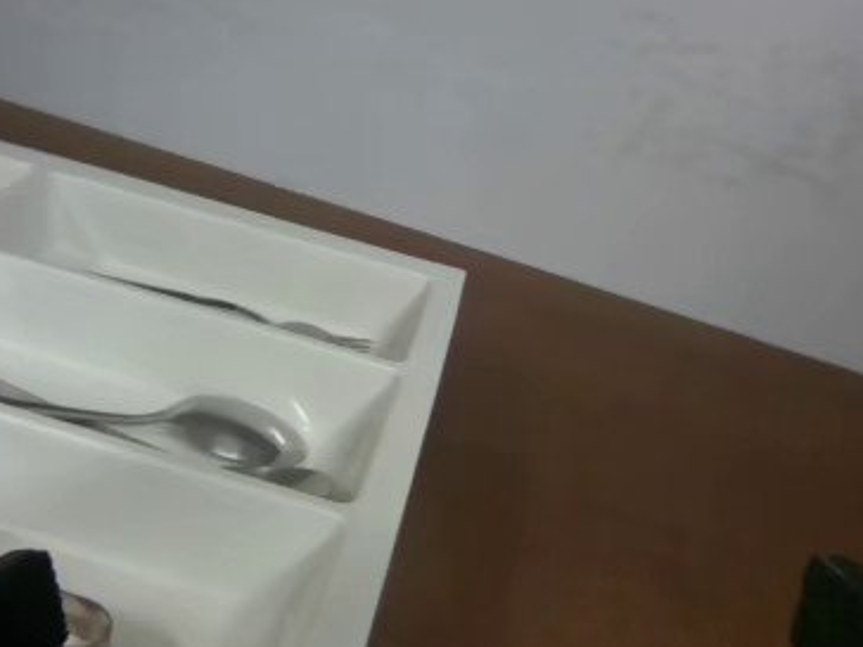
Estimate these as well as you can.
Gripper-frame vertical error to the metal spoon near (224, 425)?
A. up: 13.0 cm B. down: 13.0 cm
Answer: B.
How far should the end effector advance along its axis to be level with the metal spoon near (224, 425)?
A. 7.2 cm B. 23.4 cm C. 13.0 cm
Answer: B.
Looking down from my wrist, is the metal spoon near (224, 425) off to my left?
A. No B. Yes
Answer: B.
